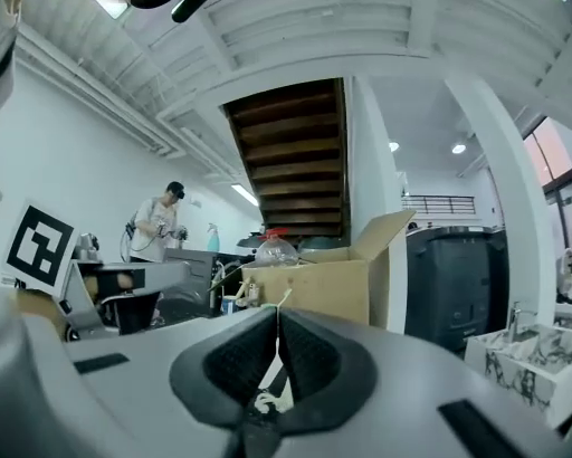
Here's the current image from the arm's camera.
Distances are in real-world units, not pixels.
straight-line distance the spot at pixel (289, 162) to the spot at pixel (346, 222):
1.3 metres.
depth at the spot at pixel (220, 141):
2.2 metres.
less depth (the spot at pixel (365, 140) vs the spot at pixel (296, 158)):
The spot at pixel (365, 140).
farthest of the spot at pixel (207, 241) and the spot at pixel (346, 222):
The spot at pixel (207, 241).
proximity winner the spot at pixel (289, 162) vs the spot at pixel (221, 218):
The spot at pixel (289, 162).
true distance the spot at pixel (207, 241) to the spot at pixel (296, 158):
2.3 metres.
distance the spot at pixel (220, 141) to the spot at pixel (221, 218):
1.8 metres.
